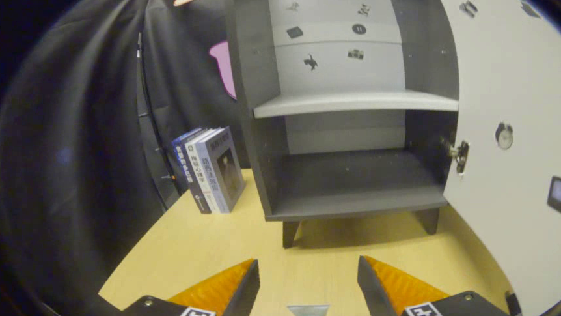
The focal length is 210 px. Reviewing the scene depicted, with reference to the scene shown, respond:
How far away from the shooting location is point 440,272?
26.9cm

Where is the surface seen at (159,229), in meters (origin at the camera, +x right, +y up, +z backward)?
(-0.403, -0.246, -0.580)

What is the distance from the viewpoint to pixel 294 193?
0.435 m

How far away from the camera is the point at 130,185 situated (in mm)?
748

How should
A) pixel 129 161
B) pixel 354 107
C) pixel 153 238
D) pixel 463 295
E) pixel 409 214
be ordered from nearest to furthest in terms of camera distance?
pixel 463 295
pixel 354 107
pixel 409 214
pixel 153 238
pixel 129 161

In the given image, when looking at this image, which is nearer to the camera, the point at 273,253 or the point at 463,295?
the point at 463,295

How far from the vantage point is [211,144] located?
552 mm

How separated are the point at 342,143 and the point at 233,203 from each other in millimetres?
389

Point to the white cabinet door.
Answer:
[524, 133]

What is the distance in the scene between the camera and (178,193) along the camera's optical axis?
3.036 feet

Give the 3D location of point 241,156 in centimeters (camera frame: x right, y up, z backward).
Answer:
(-15.4, 1.1, -82.5)

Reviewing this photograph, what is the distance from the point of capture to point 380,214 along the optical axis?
0.344m

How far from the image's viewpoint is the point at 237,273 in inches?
4.43

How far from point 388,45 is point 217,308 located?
2.196 feet

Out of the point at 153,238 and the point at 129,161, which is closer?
the point at 153,238

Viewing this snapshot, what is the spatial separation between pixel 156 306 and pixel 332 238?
1.456 ft

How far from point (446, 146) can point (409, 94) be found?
0.137 m

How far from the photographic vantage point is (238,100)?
29.4 centimetres

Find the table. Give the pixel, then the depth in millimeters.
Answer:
(199, 250), 465 millimeters
